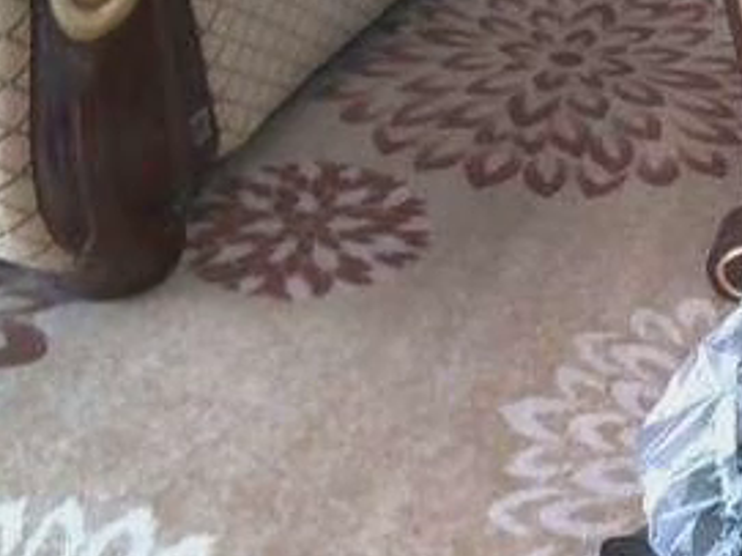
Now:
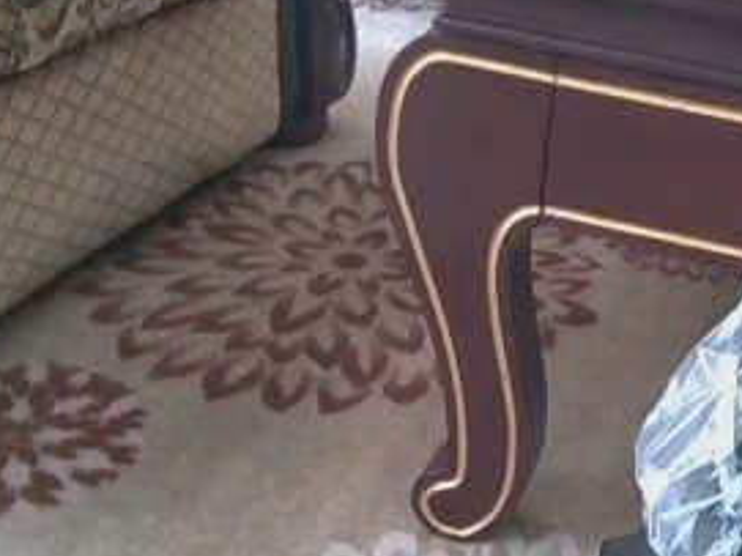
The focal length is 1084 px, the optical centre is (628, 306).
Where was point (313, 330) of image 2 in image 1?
[553, 122]
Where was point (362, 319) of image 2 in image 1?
[596, 111]
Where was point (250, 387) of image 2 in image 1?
[512, 175]
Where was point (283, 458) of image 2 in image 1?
[565, 237]
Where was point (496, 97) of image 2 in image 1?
out of view
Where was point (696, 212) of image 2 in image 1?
out of view
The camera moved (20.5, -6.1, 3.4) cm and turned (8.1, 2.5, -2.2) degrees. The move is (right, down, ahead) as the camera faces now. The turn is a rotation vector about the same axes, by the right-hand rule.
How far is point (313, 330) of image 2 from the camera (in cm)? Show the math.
Match in image 1: (553, 122)
Lens distortion: small
Without the rotation = (553, 122) rotated by (-8.1, -2.5, 2.2) degrees = (511, 273)
Disparity in x = 511 - 313 = 198 px
Pixels from centre = 511 - 628 = -117 px
Depth = (focal length * move right - pixels from centre * move ahead) / disparity = (1084 * 20.5 - (-117) * 3.4) / 198 = (22222 - (-397.8)) / 198 = 22619.8 / 198 = 114.2 cm
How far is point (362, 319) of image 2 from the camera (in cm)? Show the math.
Match in image 1: (596, 111)
Lens distortion: small
Without the rotation = (596, 111) rotated by (-8.1, -2.5, 2.2) degrees = (554, 264)
Disparity in x = 554 - 362 = 192 px
Pixels from centre = 554 - 628 = -74 px
Depth = (focal length * move right - pixels from centre * move ahead) / disparity = (1084 * 20.5 - (-74) * 3.4) / 192 = (22222 - (-251.6)) / 192 = 22473.6 / 192 = 117.0 cm
